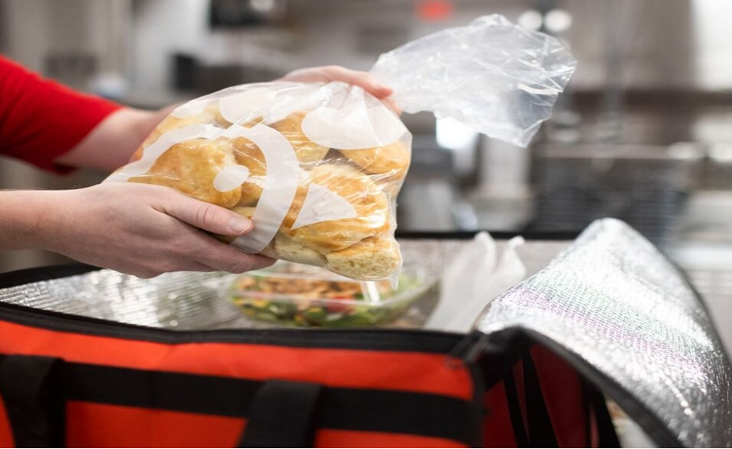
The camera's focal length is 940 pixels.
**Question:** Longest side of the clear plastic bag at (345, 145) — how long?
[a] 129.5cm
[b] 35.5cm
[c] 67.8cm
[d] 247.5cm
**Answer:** b

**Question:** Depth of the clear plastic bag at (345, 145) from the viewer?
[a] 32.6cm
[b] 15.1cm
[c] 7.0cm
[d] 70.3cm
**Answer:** d

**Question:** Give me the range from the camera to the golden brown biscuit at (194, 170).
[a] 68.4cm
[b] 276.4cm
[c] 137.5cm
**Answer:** a

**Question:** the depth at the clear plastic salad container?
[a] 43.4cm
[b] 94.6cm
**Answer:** b

